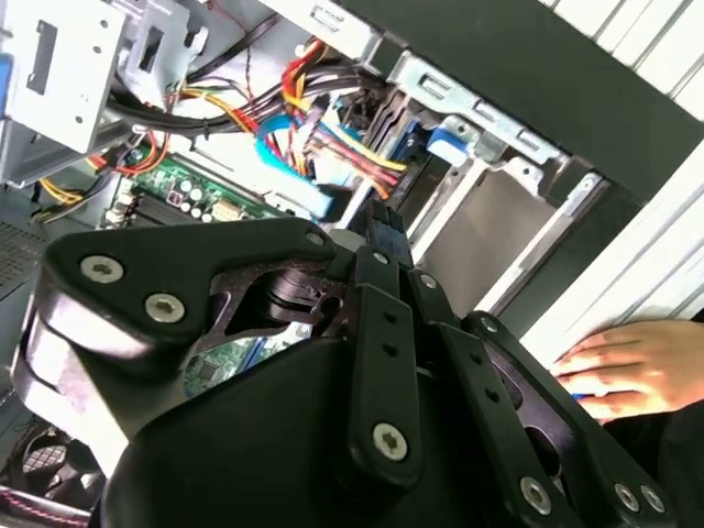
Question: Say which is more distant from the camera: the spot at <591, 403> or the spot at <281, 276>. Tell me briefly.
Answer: Probably the spot at <591, 403>.

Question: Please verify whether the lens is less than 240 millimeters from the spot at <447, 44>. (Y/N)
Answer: Y

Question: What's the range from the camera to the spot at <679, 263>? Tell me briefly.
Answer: Estimated at 392 millimeters.

